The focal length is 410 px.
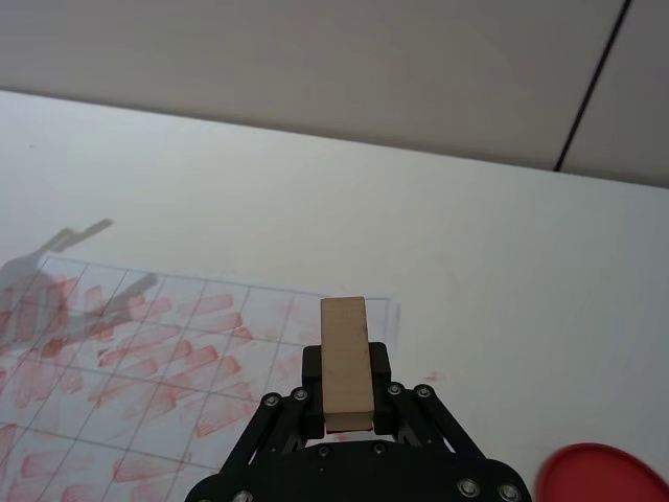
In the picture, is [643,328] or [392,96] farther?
[392,96]

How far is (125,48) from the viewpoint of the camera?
1.282 feet

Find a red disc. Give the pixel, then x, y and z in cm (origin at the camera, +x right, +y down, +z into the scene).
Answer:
(605, 476), at (14.2, 11.7, 21.2)

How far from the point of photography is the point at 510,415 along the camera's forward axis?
23.5 centimetres

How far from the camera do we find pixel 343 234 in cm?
31.5

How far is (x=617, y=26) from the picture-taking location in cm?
25.9

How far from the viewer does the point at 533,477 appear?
218mm

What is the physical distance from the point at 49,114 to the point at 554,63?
469 mm

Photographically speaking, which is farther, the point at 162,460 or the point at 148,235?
the point at 148,235

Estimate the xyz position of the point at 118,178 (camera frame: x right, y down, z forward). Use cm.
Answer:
(-19.2, -6.5, 36.5)

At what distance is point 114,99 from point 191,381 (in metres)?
0.334

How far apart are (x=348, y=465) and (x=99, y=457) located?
210 millimetres

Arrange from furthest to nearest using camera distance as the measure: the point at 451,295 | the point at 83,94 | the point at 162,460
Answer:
the point at 83,94
the point at 451,295
the point at 162,460

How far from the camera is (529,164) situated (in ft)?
1.143

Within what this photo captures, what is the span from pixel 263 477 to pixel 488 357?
190 millimetres

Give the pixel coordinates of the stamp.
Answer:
(345,350)

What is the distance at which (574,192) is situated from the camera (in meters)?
0.320

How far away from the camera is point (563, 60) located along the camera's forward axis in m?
0.282

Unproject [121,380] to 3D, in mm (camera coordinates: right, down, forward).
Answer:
(-139, 85, 268)
